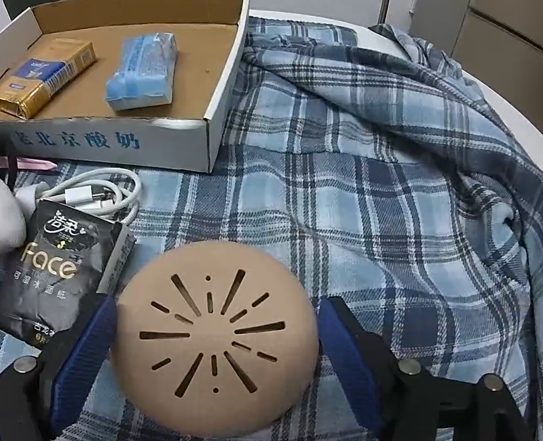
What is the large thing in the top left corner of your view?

It is an open, shallow cardboard box with a brown inside and a grey outer side.

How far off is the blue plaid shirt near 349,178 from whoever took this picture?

184 mm.

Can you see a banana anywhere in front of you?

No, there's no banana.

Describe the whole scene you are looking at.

A rumpled blue and white plaid cloth covers most of the surface, with an open cardboard box at the top left holding a yellow-gold packet and a light blue one. Below the box are a coiled white cable and a black package with pale markings. A round beige piece with dark radiating slots is at the bottom, with dark blue and black parts on either side of it.

